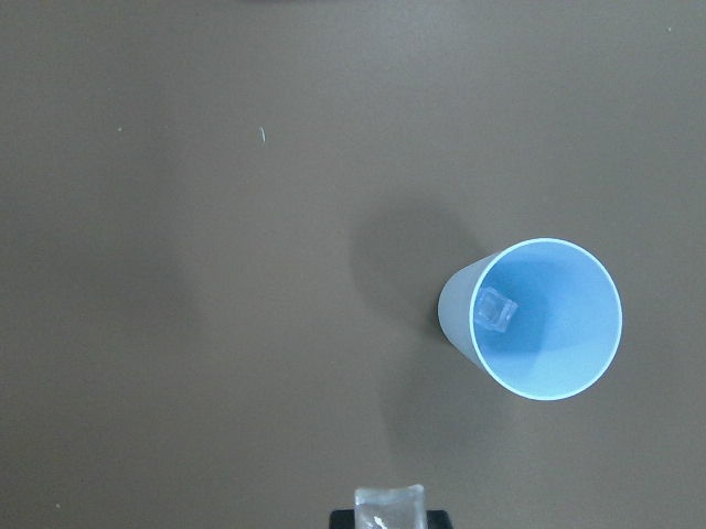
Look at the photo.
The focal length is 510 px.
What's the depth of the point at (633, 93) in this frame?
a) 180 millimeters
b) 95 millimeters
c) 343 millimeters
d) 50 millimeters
c

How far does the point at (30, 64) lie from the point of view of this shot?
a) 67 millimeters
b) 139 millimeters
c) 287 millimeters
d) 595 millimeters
c

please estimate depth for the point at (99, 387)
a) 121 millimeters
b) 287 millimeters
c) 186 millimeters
b

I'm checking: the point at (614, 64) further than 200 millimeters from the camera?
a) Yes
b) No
a

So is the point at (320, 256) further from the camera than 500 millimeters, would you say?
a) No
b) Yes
a

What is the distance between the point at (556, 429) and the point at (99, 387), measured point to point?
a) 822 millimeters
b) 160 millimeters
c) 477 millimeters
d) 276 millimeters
d

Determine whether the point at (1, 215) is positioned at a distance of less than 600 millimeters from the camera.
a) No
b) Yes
b

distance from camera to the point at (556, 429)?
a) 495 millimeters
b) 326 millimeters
b

